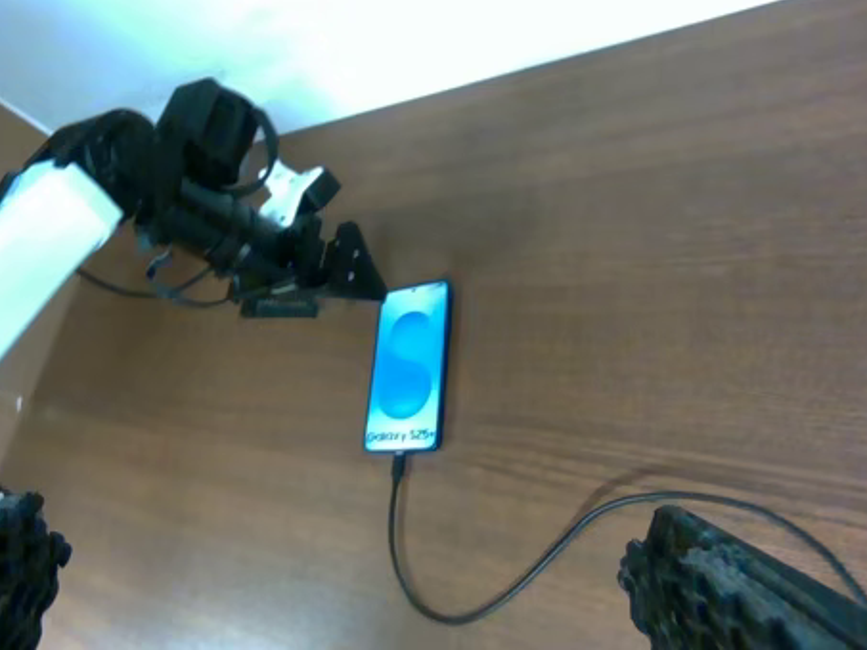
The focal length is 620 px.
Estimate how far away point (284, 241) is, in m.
0.514
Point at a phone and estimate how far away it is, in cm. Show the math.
Pixel: (414, 322)
Opposite edges: (402, 450), (415, 286)
Size in the image = sqrt((415 - 402)^2 + (450 - 286)^2) = 165 px
Physical size: about 15.5 cm
Distance from the camera = focal length * physical size / size in the image = 620 * 15.5 / 165 = 58.2 cm
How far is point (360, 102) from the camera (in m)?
0.757
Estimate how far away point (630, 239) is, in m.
0.496
